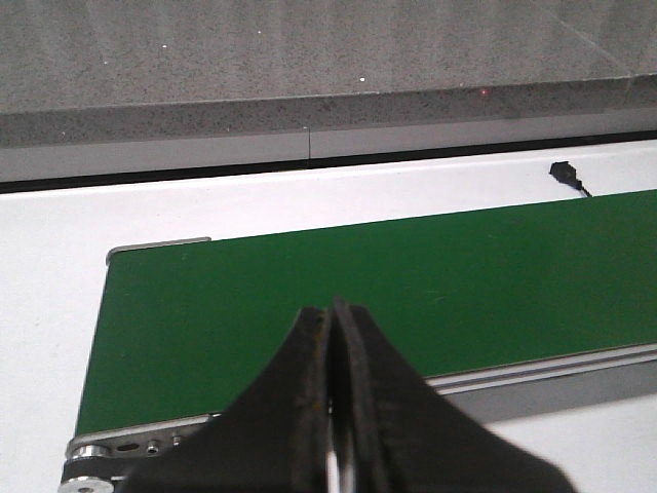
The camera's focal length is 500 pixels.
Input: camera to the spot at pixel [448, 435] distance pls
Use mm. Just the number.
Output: 67
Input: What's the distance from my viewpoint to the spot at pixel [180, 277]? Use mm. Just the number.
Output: 378
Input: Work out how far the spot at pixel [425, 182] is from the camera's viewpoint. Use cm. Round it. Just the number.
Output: 58
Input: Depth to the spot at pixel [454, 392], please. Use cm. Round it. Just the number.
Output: 33
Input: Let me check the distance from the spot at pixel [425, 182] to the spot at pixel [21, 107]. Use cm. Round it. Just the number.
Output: 43
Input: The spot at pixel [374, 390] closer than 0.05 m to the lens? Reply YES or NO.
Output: NO
